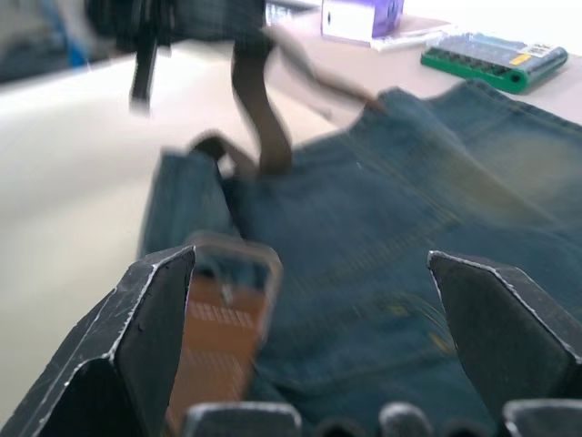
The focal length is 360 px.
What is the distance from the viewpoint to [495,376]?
74 mm

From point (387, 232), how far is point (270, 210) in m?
0.089

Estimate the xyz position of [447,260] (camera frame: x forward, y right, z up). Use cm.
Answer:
(9.5, 4.2, -1.2)

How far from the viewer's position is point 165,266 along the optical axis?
0.264 ft

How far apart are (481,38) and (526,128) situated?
0.221m

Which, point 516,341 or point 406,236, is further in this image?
point 406,236

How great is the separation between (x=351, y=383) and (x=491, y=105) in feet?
1.101

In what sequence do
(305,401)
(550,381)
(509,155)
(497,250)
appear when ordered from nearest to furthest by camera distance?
(550,381), (305,401), (497,250), (509,155)

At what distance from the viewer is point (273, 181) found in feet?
0.989

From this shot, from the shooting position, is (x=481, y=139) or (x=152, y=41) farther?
(x=481, y=139)

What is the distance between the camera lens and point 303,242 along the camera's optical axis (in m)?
0.252

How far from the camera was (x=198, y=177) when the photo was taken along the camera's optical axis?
0.836 feet

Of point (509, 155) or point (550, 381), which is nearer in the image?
point (550, 381)

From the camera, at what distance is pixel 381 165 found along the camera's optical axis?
31.3cm

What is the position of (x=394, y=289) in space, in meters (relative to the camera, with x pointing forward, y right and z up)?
(0.217, 0.063, -0.045)

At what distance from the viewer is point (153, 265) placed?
78mm

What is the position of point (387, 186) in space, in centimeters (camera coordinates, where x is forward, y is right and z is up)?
(29.2, 7.9, 2.4)

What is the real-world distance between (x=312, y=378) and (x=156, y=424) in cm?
12.8

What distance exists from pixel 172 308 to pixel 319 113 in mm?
342

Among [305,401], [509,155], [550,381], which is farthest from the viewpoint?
[509,155]

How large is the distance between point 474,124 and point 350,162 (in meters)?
0.140

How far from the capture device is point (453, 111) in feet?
1.215

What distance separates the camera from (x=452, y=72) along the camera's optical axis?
451 mm
